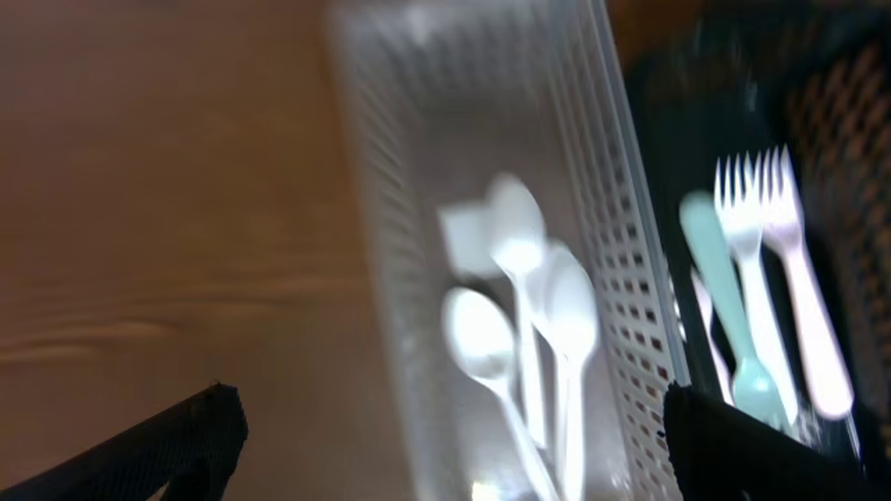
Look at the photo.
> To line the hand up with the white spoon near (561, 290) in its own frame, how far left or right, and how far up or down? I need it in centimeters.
Right by 7.2 centimeters and down by 7.6 centimeters.
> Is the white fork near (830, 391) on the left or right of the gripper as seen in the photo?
Right.
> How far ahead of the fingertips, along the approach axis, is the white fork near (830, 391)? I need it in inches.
About 5.1 inches.
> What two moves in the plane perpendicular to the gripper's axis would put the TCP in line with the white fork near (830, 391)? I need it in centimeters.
Right by 22.5 centimeters and down by 11.9 centimeters.
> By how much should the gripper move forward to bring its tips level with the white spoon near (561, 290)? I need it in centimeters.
About 17.6 centimeters.
